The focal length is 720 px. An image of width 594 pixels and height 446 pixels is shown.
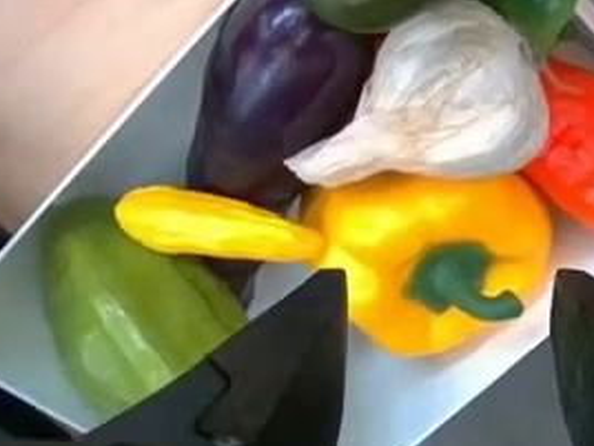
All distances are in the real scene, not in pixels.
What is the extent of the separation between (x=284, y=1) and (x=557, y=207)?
10.8 centimetres

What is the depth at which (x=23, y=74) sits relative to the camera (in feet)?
0.844

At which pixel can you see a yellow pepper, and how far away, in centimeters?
(435, 260), 21.0 centimeters

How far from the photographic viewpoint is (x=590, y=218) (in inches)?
8.00

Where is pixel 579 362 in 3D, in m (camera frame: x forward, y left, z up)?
(0.089, -0.036, -0.018)

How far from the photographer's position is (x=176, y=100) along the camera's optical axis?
0.213 m

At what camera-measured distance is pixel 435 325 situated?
22.5 cm

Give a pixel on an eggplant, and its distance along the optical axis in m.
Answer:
(267,78), 0.190 m

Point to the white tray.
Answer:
(45,349)

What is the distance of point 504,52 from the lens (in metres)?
0.165

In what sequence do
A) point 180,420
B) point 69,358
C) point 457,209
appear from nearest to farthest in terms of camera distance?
point 180,420 → point 457,209 → point 69,358

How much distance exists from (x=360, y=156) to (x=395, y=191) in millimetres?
21

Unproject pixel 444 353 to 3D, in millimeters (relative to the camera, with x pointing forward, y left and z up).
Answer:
(246, -51, -45)

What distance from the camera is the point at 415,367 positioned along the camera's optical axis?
9.98 inches

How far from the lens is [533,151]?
0.577 feet

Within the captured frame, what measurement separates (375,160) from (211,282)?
75 mm

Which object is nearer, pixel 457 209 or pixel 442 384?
pixel 457 209

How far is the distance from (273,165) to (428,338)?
2.97 inches

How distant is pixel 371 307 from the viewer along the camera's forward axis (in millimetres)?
216

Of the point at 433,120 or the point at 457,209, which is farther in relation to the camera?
the point at 457,209
